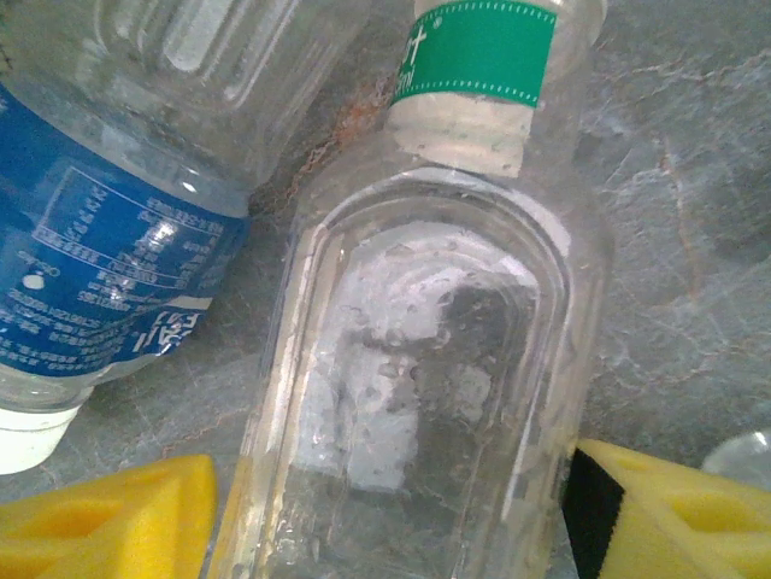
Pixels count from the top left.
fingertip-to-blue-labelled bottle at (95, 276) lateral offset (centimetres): 6 to the left
